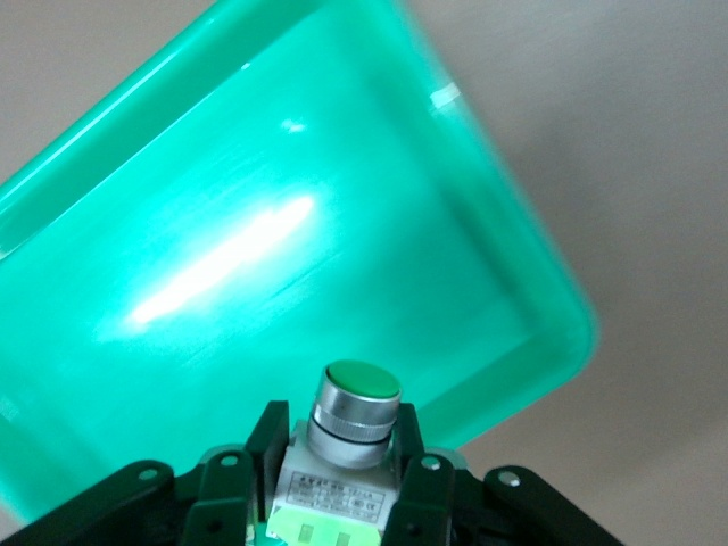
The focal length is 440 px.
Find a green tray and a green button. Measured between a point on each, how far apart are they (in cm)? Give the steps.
Green tray: at (287, 201), depth ≈ 24.0 cm
Green button: at (360, 378), depth ≈ 14.0 cm
Offset in the image plane ≈ 8.4 cm
Depth offset = 24.0 − 14.0 = 10.0 cm
Distance = √(offset in the image plane² + depth offset²) = √(8.4² + 10.0²) = 13.1 cm
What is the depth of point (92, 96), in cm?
22.8
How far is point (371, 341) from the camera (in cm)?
25.6
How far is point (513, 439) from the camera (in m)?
0.27
